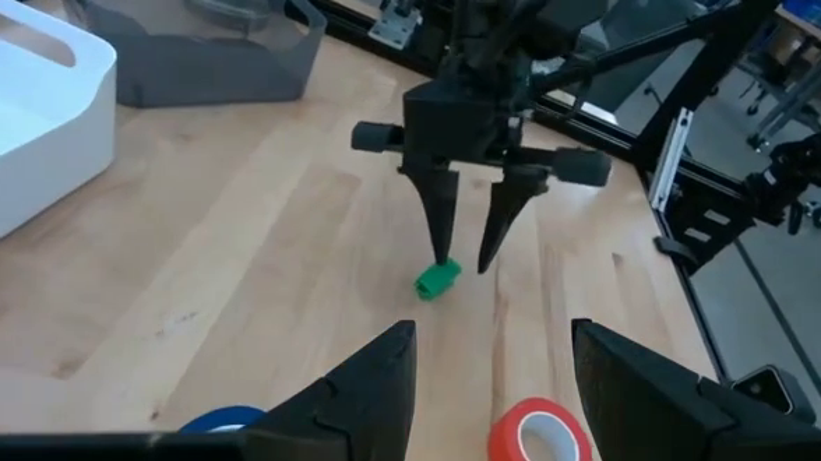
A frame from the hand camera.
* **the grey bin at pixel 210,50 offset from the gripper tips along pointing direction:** 31.4 cm
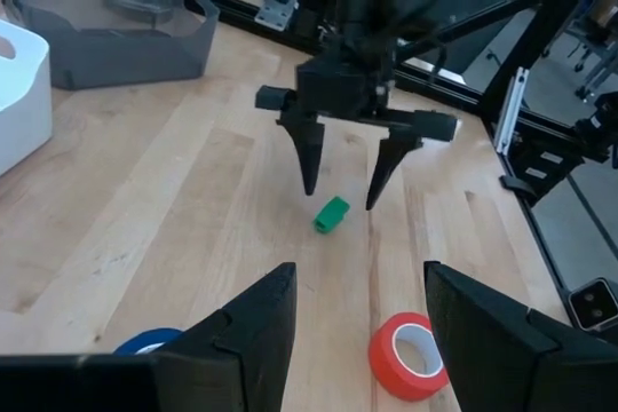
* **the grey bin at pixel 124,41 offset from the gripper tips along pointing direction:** 31.2 cm
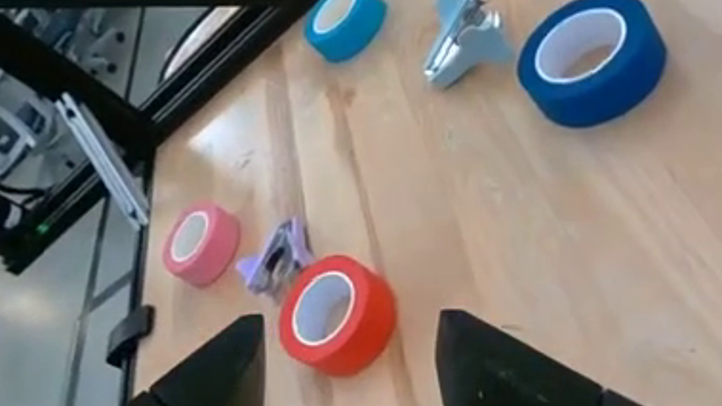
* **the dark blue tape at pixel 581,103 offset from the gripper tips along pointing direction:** 18.7 cm
